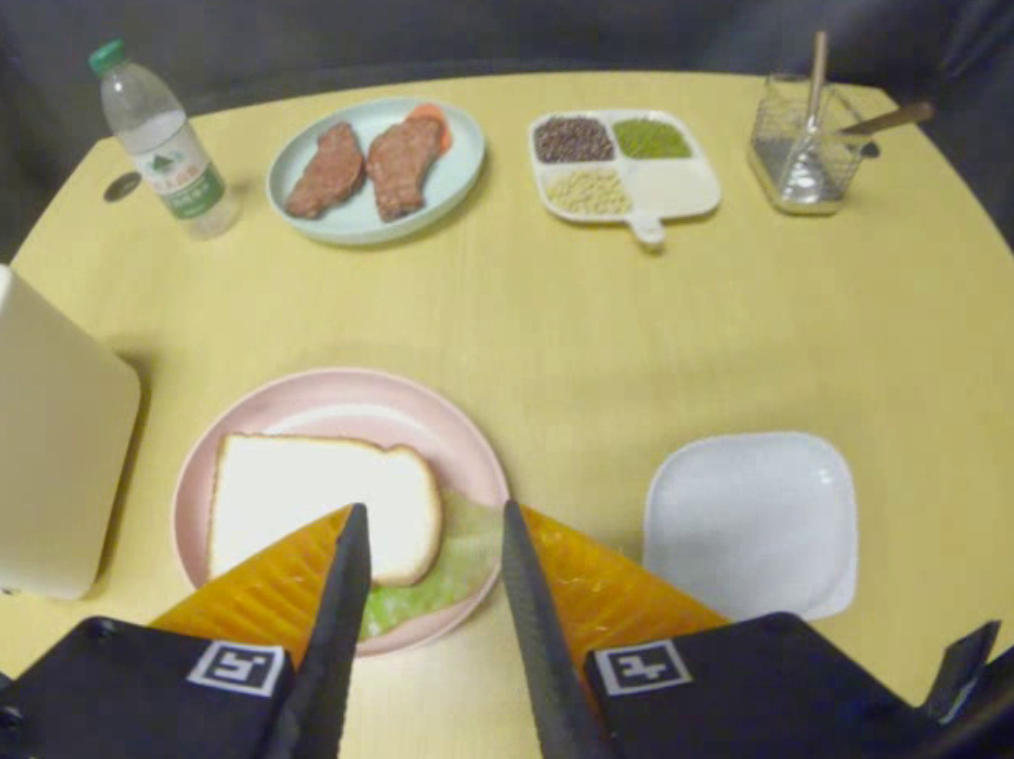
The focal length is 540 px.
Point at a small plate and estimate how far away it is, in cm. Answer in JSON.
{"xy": [349, 225], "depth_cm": 47.0}
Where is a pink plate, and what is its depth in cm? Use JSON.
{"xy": [342, 401], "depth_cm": 34.1}
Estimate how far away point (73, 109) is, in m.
0.75
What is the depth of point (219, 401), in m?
0.37
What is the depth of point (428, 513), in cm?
27.6
